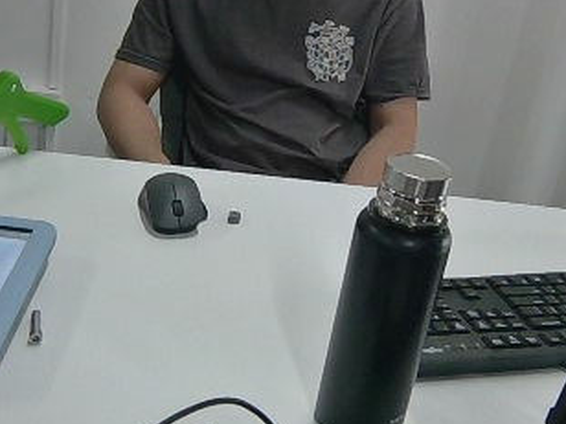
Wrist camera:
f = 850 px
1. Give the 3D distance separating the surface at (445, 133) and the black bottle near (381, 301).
roughly 189.4cm
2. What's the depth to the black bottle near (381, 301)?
roughly 60.3cm
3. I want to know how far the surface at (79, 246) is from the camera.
roughly 86.1cm
